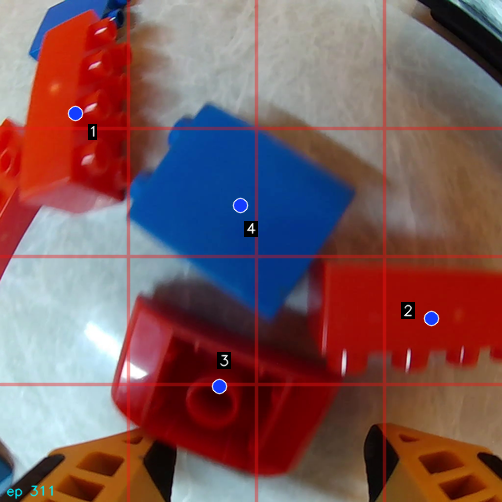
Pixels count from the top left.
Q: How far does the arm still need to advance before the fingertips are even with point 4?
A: 0.2 in.
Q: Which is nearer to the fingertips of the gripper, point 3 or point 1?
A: Point 3.
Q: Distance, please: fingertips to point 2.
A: 2.3 in.
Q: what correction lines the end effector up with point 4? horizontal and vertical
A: 0.3 in left and 2.6 in up.
